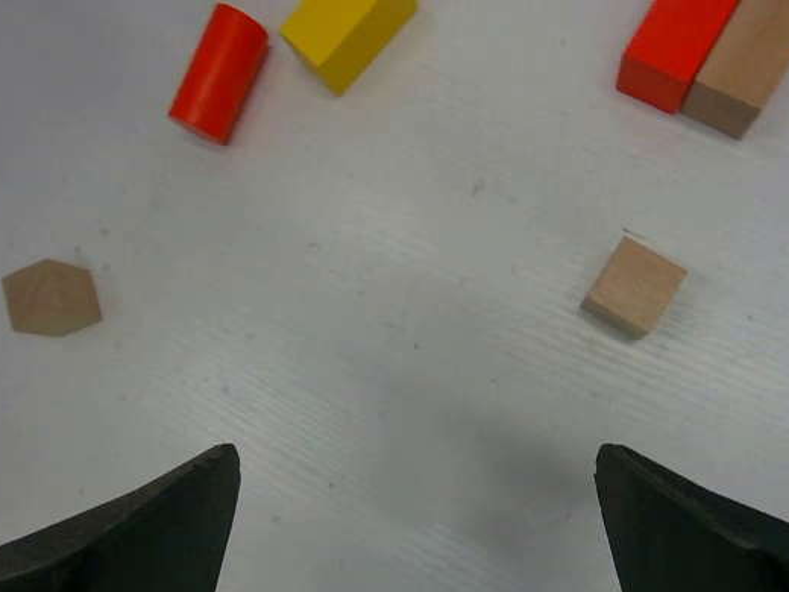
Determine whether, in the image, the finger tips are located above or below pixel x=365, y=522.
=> above
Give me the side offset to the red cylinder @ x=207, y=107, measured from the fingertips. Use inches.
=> left by 3.5 in
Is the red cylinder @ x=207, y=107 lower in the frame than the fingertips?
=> no
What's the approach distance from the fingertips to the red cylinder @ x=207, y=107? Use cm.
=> approx. 15.5 cm
